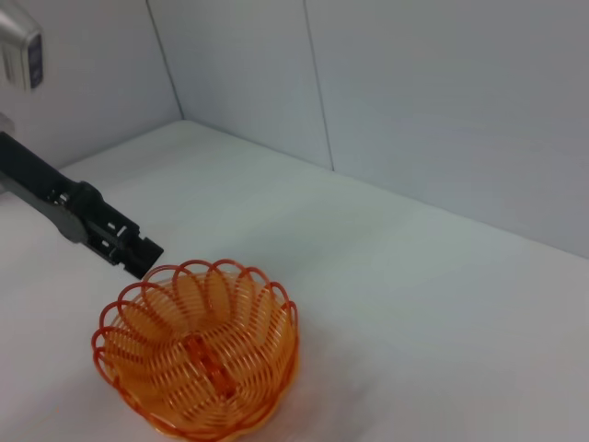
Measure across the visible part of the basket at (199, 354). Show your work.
True size ~ 12.9 cm
Edges: (136, 411), (273, 281)
Size in the image = sqrt((273 - 136)**2 + (411 - 281)**2) = 189 px
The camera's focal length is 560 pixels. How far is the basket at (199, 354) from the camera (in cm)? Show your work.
Distance from the camera = focal length * true size / size in the image = 560 * 12.9 / 189 = 38.2 cm
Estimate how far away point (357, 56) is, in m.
0.539
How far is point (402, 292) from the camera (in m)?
0.454
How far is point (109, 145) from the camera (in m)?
0.879
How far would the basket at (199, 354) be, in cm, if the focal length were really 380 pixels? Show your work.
Distance from the camera = focal length * true size / size in the image = 380 * 12.9 / 189 = 25.9 cm
